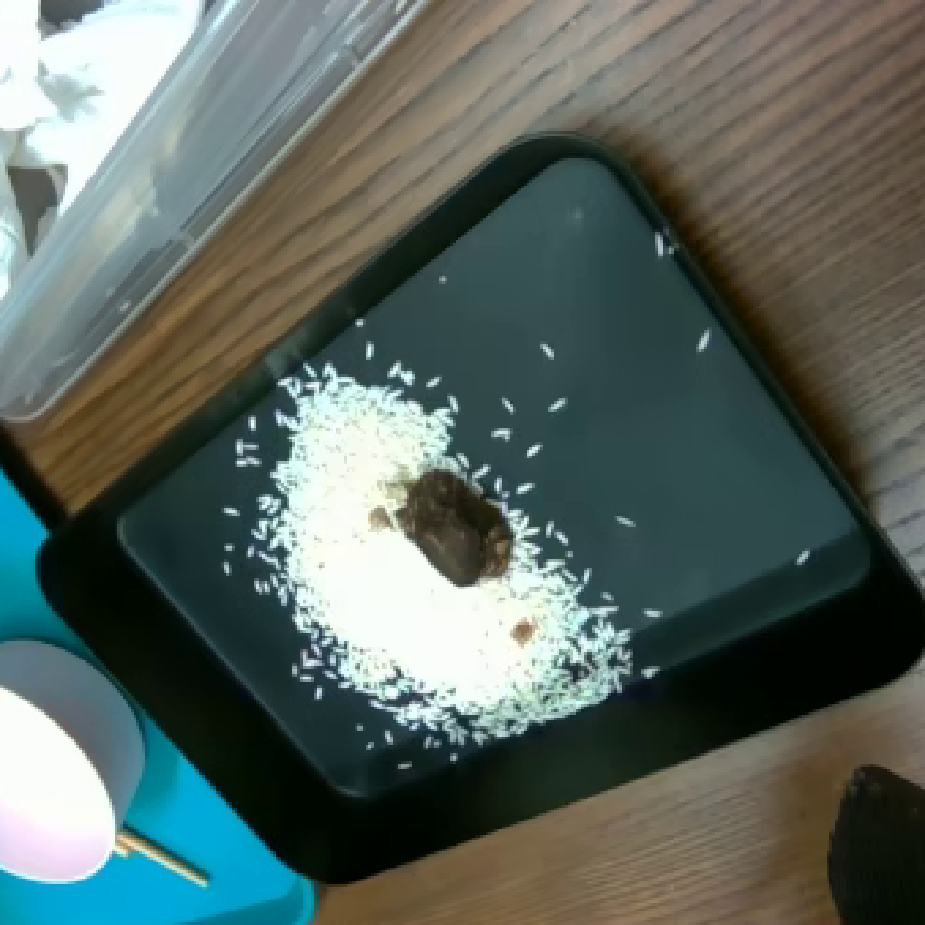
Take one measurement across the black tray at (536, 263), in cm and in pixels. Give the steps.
Physical size ≈ 19.6 cm
Edge pixels: (292, 330), (657, 768)
Size in the image = √((657 - 292)² + (768 - 330)²) = 570 px
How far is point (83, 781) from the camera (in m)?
0.384
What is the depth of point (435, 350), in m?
0.295
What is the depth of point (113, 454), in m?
0.361
